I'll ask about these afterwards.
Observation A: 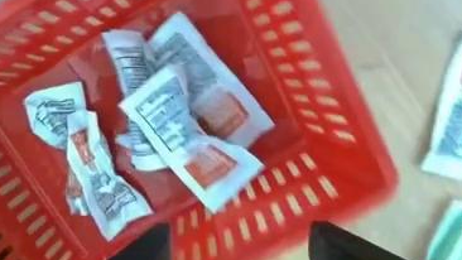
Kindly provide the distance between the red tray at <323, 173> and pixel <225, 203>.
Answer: 43 millimeters
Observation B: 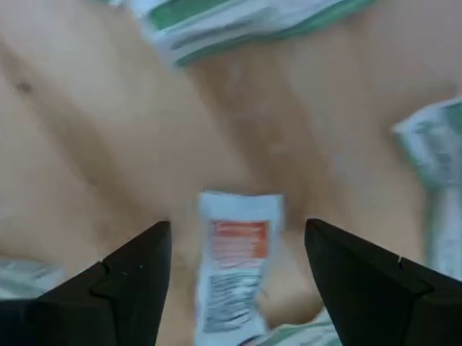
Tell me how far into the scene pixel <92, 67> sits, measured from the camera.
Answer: 87 millimeters
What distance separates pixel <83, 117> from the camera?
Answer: 91 millimeters
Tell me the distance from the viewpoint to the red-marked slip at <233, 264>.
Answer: 112 millimeters
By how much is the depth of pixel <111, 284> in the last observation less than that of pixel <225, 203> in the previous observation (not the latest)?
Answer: 113 millimeters
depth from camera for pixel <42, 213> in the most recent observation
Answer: 99 millimeters
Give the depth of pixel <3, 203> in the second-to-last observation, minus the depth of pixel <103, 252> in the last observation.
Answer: 58 millimeters
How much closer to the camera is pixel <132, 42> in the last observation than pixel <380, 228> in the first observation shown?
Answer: 112 millimeters
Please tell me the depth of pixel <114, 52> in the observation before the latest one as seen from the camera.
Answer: 166 millimeters
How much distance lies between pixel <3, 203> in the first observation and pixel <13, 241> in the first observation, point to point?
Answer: 17 millimeters
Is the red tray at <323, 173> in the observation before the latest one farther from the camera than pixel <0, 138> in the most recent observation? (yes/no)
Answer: yes
